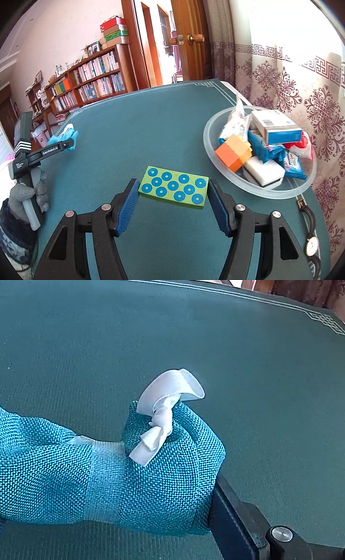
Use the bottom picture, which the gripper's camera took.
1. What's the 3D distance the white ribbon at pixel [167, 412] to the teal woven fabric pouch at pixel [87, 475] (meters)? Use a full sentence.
The distance separating the white ribbon at pixel [167, 412] and the teal woven fabric pouch at pixel [87, 475] is roughly 0.036 m.
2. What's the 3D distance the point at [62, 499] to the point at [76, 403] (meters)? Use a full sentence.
The distance separating the point at [62, 499] and the point at [76, 403] is roughly 0.129 m.
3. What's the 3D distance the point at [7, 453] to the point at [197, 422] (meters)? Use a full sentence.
The distance separating the point at [7, 453] and the point at [197, 422] is roughly 0.071 m.
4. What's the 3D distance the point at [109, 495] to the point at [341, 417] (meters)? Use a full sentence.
The distance separating the point at [109, 495] and the point at [341, 417] is roughly 0.286 m.
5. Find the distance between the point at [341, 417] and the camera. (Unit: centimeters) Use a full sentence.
From the viewpoint of this photo, the point at [341, 417] is 29.0 cm away.
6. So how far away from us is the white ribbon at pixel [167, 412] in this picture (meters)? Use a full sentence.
The estimated depth of the white ribbon at pixel [167, 412] from the camera is 0.107 m.
